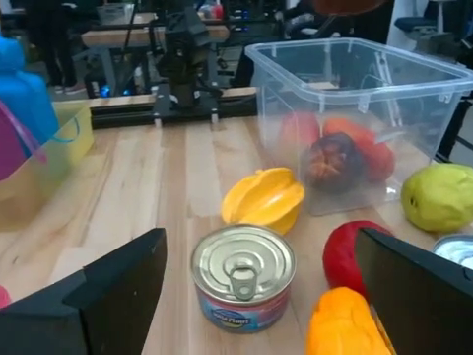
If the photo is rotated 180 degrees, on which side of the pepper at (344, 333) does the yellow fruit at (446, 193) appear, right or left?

left

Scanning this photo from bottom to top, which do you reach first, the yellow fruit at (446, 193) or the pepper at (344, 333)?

the pepper

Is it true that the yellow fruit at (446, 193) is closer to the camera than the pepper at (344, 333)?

no

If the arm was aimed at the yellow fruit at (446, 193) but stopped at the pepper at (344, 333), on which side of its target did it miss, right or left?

left

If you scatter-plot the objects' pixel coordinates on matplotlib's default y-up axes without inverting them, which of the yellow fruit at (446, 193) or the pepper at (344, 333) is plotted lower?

the yellow fruit

